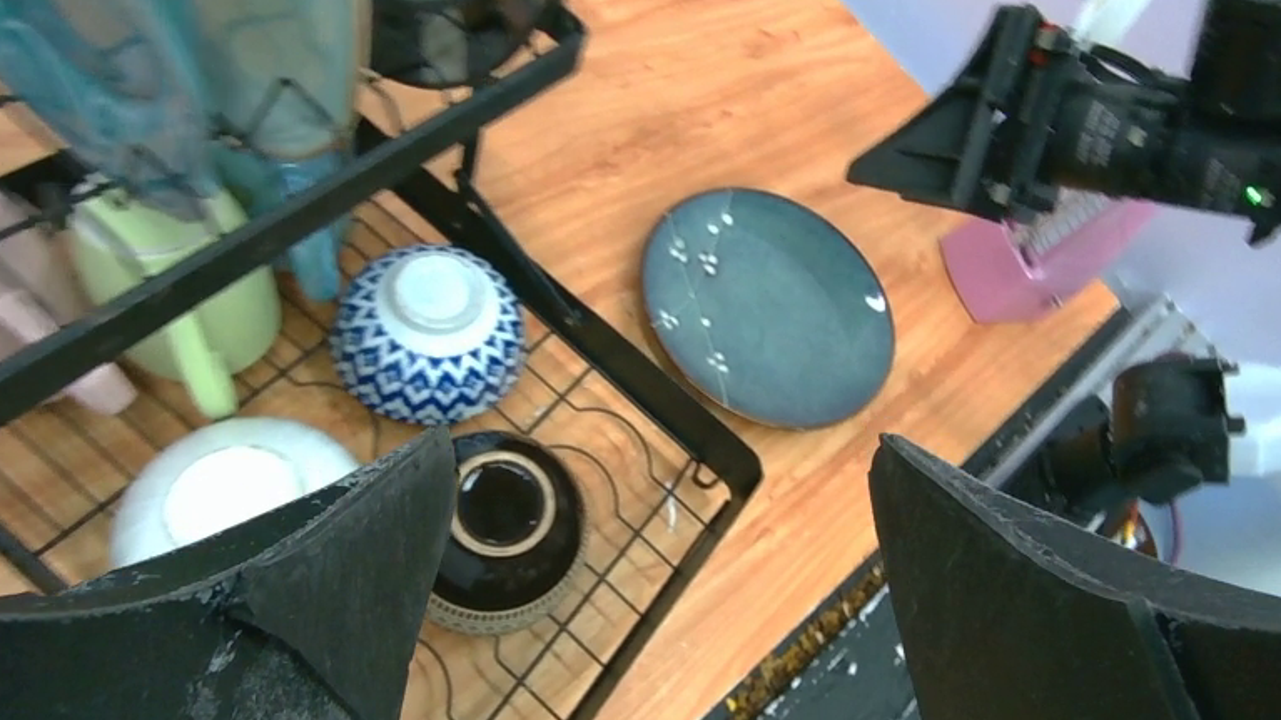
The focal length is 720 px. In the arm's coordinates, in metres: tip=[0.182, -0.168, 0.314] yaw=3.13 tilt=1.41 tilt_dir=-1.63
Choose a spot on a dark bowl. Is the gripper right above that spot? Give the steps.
Dark bowl: pixel (516, 548)
Going straight down, the gripper lands at: (510, 631)
Offset right in the picture ≈ -0.005 m
Offset up in the picture ≈ 0.033 m
Picture right, in the arm's axes = (cos(yaw), sin(yaw)) = (cos(3.13), sin(3.13)) = (-1.000, 0.012)
Picture up, in the arm's axes = (-sin(yaw), cos(yaw)) = (-0.012, -1.000)
Move = offset right × picture right + offset up × picture up = -0.005 × (-1.000, 0.012) + 0.033 × (-0.012, -1.000) = (0.005, -0.033) m
Goal = tip + move = (0.182, -0.168) + (0.005, -0.033) = (0.187, -0.201) m
Length of the move = √(0.005² + (-0.033)²) = 0.033 m
Lined up (within 0.02 m)? 0.033 ≥ 0.02, so no
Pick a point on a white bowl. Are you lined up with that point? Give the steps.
White bowl: pixel (251, 461)
Going straight down, the gripper lands at: (510, 631)
Offset right in the picture ≈ -0.129 m
Offset up in the picture ≈ 0.058 m
Picture right, in the arm's axes = (cos(yaw), sin(yaw)) = (cos(3.13), sin(3.13)) = (-1.000, 0.012)
Picture up, in the arm's axes = (-sin(yaw), cos(yaw)) = (-0.012, -1.000)
Move = offset right × picture right + offset up × picture up = -0.129 × (-1.000, 0.012) + 0.058 × (-0.012, -1.000) = (0.128, -0.060) m
Goal = tip + move = (0.182, -0.168) + (0.128, -0.060) = (0.310, -0.228) m
Length of the move = √(0.128² + (-0.060)²) = 0.141 m
Lined up (within 0.02 m)? 0.141 ≥ 0.02, so no
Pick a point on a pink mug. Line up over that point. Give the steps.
Pink mug: pixel (14, 294)
Going straight down, the gripper lands at: (510, 631)
Offset right in the picture ≈ -0.235 m
Offset up in the picture ≈ 0.114 m
Picture right, in the arm's axes = (cos(yaw), sin(yaw)) = (cos(3.13), sin(3.13)) = (-1.000, 0.012)
Picture up, in the arm's axes = (-sin(yaw), cos(yaw)) = (-0.012, -1.000)
Move = offset right × picture right + offset up × picture up = -0.235 × (-1.000, 0.012) + 0.114 × (-0.012, -1.000) = (0.234, -0.117) m
Goal = tip + move = (0.182, -0.168) + (0.234, -0.117) = (0.416, -0.285) m
Length of the move = √(0.234² + (-0.117)²) = 0.262 m
Lined up already (within 0.02 m)? 0.262 ≥ 0.02, so no
